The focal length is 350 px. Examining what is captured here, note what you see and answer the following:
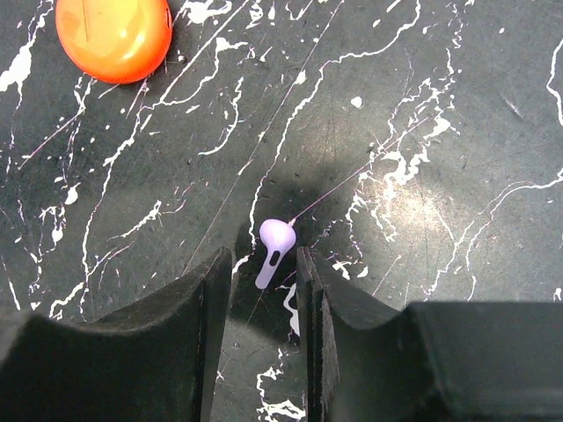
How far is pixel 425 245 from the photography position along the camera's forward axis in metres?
0.15

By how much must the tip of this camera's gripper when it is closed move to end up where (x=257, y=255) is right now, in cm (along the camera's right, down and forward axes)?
(-0.4, 0.3, 1.4)

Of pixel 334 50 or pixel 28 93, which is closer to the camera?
pixel 334 50

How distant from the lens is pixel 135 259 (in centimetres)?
17.2

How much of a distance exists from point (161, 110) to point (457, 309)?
160 millimetres

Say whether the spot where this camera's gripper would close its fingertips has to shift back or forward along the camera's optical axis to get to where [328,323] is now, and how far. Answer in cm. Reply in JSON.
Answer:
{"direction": "back", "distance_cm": 7.9}

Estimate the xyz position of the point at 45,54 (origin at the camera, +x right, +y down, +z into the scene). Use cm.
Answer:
(-11.7, -7.9, 16.9)

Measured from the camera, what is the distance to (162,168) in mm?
166

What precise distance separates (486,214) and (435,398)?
0.451ft

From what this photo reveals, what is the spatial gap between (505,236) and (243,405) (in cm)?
14.5

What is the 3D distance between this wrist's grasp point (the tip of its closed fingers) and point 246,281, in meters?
0.02

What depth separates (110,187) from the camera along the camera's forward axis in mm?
170

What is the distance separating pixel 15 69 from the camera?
172mm

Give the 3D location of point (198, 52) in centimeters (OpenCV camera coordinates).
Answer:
(-3.8, -7.4, 15.8)

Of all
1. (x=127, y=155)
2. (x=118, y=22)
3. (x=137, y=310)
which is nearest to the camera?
(x=137, y=310)

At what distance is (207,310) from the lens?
0.10 m

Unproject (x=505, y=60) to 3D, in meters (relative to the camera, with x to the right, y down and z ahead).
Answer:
(0.091, -0.063, 0.140)

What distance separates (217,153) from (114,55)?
0.191 ft

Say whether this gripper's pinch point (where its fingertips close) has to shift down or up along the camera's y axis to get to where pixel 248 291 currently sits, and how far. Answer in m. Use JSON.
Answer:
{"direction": "down", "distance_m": 0.020}

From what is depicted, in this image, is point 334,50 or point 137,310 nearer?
point 137,310

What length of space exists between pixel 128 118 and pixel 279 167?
0.08m

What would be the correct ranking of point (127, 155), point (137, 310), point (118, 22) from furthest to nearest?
1. point (127, 155)
2. point (118, 22)
3. point (137, 310)

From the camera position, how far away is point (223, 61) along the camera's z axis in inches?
6.17

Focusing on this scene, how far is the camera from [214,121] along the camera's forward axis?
0.524 ft

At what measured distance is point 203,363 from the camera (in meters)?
0.09

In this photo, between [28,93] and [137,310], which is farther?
[28,93]

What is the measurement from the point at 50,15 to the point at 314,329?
0.19 metres
